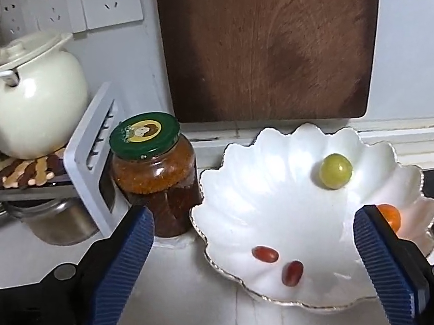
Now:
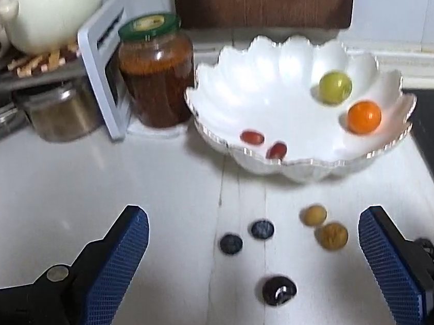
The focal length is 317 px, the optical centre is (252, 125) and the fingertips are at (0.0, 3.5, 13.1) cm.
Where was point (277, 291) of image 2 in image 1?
out of view
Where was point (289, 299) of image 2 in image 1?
out of view
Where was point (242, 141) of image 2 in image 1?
[255, 258]
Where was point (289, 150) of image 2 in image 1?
[306, 270]
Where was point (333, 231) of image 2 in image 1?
out of view
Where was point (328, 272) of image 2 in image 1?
out of view
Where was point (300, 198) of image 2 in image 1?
[319, 323]
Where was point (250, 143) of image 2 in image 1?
[264, 261]
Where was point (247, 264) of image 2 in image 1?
out of view
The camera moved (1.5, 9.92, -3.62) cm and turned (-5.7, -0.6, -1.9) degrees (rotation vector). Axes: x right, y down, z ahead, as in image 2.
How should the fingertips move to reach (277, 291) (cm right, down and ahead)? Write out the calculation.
Match in image 1: out of view, so can't triangulate
Estimated depth ≈ 23.3 cm
Right of the camera ≈ 2.0 cm
Down from the camera ≈ 13.6 cm
From the fingertips = (right, down, depth) - fingertips = (2.0, 13.6, 23.3) - (0.0, 3.5, 13.1) = (2.0, 10.1, 10.2) cm
If I closed now, would that point be between the fingertips? no
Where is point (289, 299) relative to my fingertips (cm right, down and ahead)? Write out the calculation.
Match in image 1: out of view, so can't triangulate
Estimated depth ≈ 23.6 cm
Right of the camera ≈ 3.1 cm
Down from the camera ≈ 14.7 cm
From the fingertips = (right, down, depth) - fingertips = (3.1, 14.7, 23.6) - (0.0, 3.5, 13.1) = (3.1, 11.2, 10.5) cm
If I closed now, would that point be between the fingertips? no
